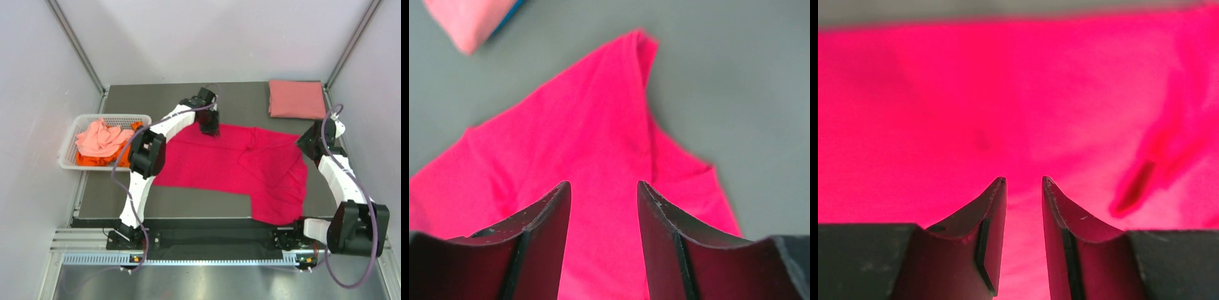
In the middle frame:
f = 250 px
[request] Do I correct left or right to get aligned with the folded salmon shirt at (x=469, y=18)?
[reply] Left.
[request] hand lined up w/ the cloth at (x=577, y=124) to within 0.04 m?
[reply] No.
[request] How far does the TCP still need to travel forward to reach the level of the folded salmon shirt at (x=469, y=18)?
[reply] Approx. 17.2 cm.
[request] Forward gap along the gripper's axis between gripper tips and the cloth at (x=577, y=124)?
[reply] Close to 10.1 cm.
